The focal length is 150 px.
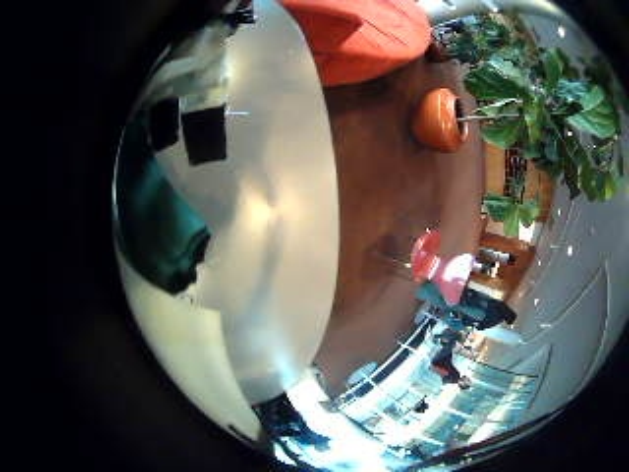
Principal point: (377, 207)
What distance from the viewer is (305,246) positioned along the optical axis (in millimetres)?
164

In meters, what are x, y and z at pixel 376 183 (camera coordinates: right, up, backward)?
(-0.011, 0.206, -1.245)

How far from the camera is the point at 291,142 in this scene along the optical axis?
13.7cm

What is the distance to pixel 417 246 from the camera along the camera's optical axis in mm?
1072

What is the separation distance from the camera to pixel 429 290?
6.782ft

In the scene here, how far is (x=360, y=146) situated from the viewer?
108.1cm

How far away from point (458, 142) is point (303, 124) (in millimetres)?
1497

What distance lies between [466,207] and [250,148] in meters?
4.04

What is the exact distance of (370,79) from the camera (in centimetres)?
101.6

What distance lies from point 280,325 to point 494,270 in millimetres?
8166

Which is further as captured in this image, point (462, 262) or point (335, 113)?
point (462, 262)

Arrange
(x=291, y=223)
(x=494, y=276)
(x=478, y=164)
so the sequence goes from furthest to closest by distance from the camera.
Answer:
(x=494, y=276) → (x=478, y=164) → (x=291, y=223)

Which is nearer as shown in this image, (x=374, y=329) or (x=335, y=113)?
(x=335, y=113)

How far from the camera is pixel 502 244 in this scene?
18.491ft

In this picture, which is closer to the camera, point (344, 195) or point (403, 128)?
point (344, 195)

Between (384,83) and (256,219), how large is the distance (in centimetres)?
155.0

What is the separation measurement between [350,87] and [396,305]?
2490 mm

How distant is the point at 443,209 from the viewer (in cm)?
230.3

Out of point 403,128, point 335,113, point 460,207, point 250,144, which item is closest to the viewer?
point 250,144

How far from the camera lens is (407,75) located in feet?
4.32

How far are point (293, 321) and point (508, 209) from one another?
1736 mm

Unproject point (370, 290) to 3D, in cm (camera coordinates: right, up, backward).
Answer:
(-7.5, -84.6, -140.0)

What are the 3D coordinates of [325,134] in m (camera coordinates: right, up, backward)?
(-0.063, 0.089, -0.161)
